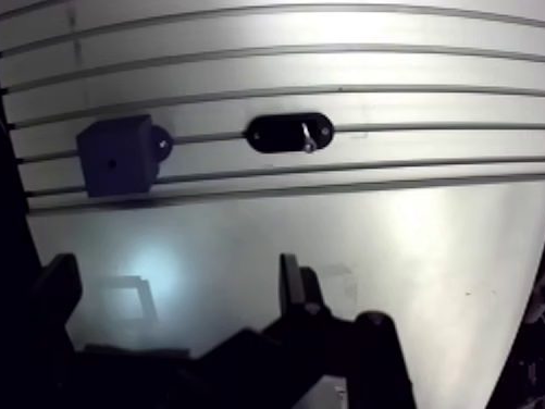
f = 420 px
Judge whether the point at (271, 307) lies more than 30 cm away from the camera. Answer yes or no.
Yes
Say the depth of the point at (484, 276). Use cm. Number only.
59.8
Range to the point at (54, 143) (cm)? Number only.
48.7
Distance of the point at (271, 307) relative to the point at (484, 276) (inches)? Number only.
13.5
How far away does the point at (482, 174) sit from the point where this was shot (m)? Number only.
0.540
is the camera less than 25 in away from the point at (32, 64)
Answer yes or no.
Yes
